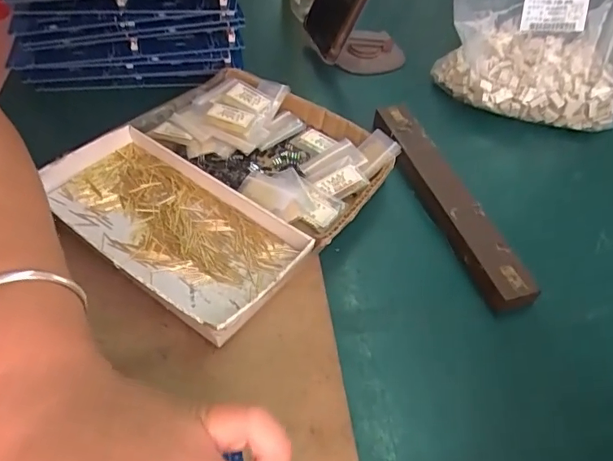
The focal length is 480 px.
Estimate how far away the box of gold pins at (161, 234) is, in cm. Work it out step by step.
Endpoints: (80, 148), (269, 299)
Real span ≈ 16.7 cm
Span in pixels = √((269 - 80)² + (299 - 148)²) = 242 px
Distance = focal length · real span / span in pixels = 480 · 16.7 / 242 = 33.1 cm
